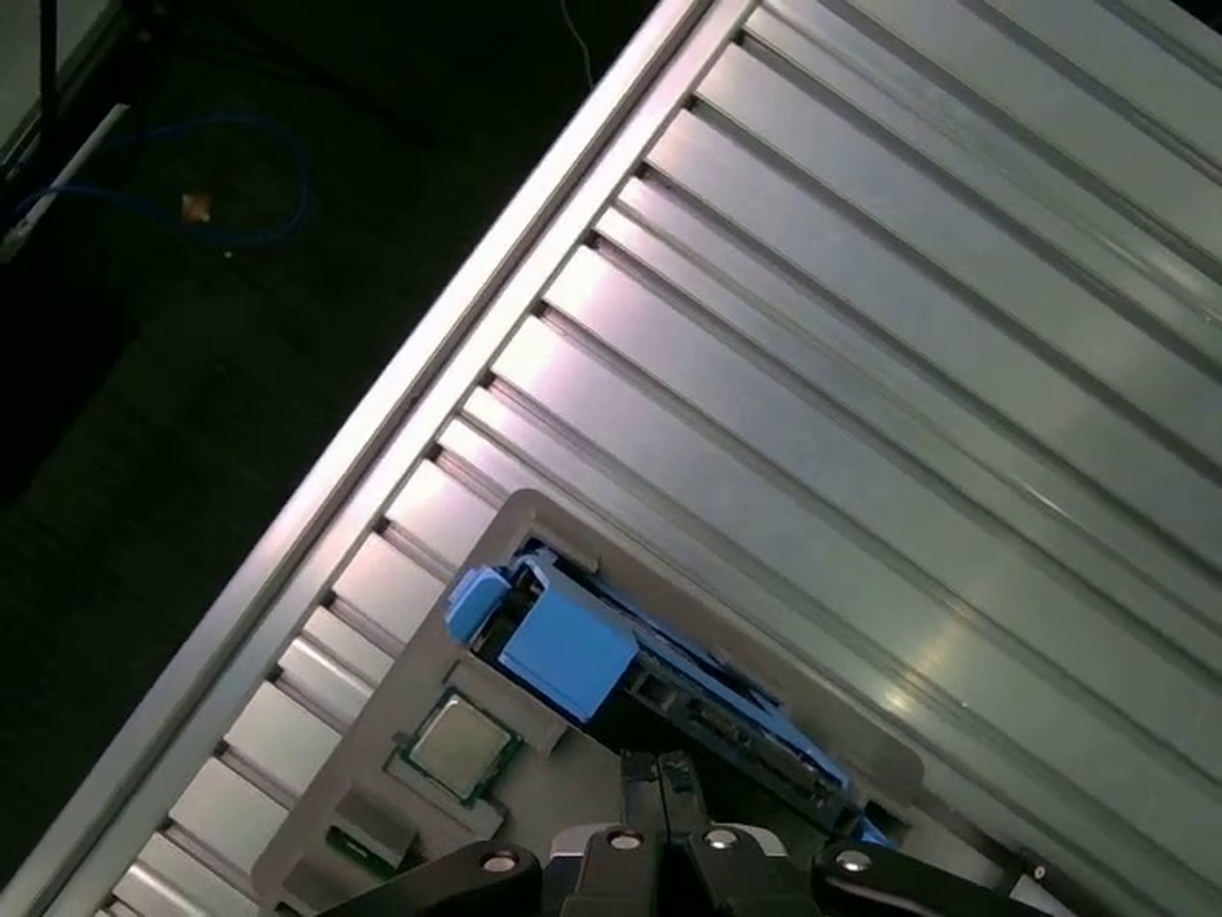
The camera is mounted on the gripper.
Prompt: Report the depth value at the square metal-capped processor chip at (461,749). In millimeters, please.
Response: 309 millimeters.

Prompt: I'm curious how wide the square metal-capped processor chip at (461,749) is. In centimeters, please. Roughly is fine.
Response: 4 centimeters.

